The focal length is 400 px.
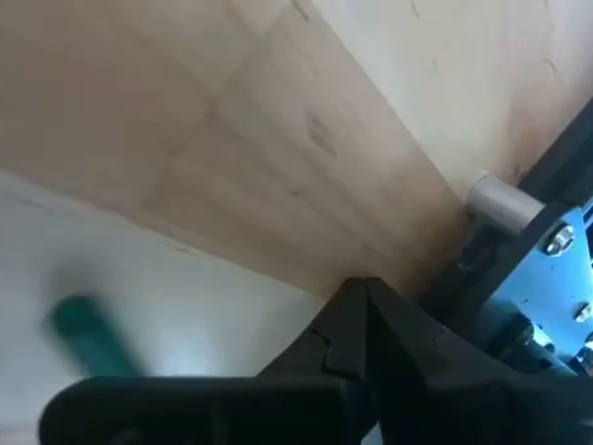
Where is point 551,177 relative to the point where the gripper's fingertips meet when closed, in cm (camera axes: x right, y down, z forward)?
(6.3, -3.4, 1.4)

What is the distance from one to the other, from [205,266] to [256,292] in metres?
0.015

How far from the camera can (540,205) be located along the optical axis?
105 millimetres

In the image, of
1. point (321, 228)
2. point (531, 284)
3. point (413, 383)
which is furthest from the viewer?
point (531, 284)

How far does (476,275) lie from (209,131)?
0.283 feet

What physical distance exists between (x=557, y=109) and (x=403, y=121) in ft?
0.207

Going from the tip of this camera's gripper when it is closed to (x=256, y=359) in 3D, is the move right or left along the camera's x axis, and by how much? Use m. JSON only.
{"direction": "left", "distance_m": 0.028}

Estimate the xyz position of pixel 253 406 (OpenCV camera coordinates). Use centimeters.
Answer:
(-0.4, 1.6, 3.5)

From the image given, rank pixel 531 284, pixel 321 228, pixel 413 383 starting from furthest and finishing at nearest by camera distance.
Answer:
1. pixel 531 284
2. pixel 321 228
3. pixel 413 383

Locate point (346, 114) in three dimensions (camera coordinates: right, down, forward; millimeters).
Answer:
(9, -20, 73)

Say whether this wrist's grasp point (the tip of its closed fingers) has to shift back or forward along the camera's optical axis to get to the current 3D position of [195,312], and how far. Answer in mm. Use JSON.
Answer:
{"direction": "back", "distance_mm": 26}

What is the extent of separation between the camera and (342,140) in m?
0.076

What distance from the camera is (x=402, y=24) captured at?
6.9cm

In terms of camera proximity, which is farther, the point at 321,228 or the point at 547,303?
the point at 547,303

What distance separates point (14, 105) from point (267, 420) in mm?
46

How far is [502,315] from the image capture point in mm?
112

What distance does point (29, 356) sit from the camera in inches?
2.69

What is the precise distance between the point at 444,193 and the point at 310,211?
0.139ft

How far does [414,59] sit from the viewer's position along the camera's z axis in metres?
0.074

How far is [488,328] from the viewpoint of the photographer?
111 mm

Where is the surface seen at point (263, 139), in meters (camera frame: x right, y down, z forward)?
(-0.005, -0.014, 0.068)

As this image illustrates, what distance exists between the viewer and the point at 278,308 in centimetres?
9.5

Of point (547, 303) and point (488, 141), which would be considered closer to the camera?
point (488, 141)

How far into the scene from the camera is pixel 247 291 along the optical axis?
0.283 feet

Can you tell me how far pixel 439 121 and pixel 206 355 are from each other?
0.240 feet

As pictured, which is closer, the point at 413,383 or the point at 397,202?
the point at 413,383

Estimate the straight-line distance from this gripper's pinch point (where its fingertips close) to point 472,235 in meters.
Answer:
0.047
